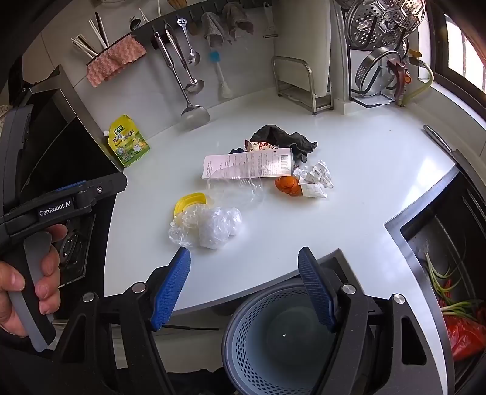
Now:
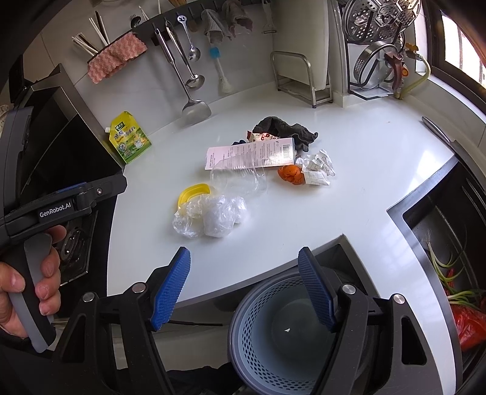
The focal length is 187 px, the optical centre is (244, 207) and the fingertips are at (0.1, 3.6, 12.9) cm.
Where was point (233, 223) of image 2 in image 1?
[228, 235]
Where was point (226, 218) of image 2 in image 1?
[221, 230]
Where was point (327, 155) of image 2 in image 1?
[325, 167]
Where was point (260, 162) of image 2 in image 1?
[257, 172]
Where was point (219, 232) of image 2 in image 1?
[214, 244]
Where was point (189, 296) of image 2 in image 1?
[184, 306]
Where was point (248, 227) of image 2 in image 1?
[244, 238]
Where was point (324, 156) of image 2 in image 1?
[322, 168]
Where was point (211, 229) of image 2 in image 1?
[206, 241]
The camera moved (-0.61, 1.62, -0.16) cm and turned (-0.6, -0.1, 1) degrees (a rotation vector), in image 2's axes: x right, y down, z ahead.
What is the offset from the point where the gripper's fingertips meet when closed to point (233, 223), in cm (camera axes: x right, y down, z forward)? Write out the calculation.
Match in image 1: (228, 235)
Lens distortion: small
Without the rotation = (228, 235) rotated by (0.6, 0.1, -1) degrees = (229, 233)
Shift in y = 233 − 223 = 10 px
Pixels from centre = 233 − 207 = 26 px
Depth = (focal length × move down − pixels from centre × move ahead) / shift = (187 × 1.62 − 26 × (-0.16)) / 10 = (302.94 − (-4.16)) / 10 = 307.1 / 10 = 30.7 cm
Right of the camera = (x − centre x) × depth / focal length = (233 − 244) × 30.7 / 187 = -1.8 cm
Down from the camera = (y − centre y) × depth / focal length = (223 − 207) × 30.7 / 187 = 2.6 cm
Offset = (right, down, depth) − fingertips = (-1.8, 2.6, 30.7) − (0.1, 3.6, 12.9) = (-1.9, -1.0, 17.8) cm
If I closed now, would that point be between the fingertips? no
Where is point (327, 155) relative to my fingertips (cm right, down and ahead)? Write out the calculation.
Match in image 1: (325, 167)
Lens distortion: too large to triangulate
Depth ≈ 29.8 cm
Right of the camera ≈ 14.6 cm
Down from the camera ≈ -9.1 cm
Offset = (right, down, depth) − fingertips = (14.6, -9.1, 29.8) − (0.1, 3.6, 12.9) = (14.5, -12.7, 16.9) cm
If I closed now, would that point be between the fingertips? no
